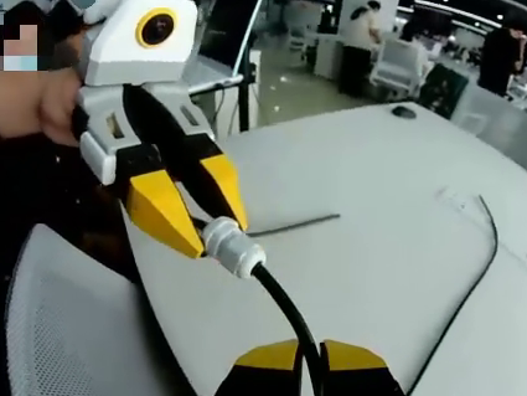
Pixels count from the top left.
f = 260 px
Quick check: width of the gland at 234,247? I'd estimate 2.0 centimeters.
